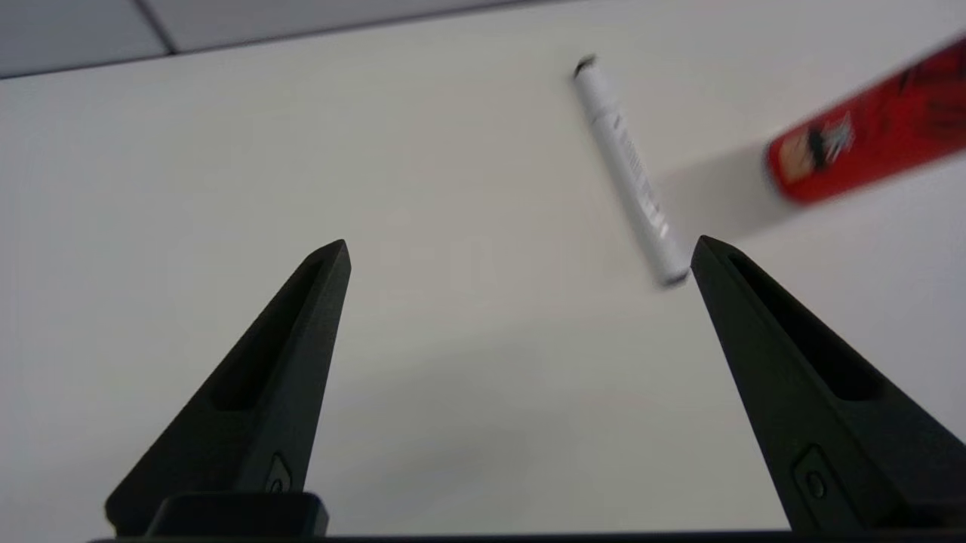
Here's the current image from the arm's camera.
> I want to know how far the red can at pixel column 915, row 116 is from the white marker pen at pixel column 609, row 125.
~159 mm
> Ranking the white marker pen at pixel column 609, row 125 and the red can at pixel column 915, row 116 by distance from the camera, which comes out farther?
The white marker pen, I'd say.
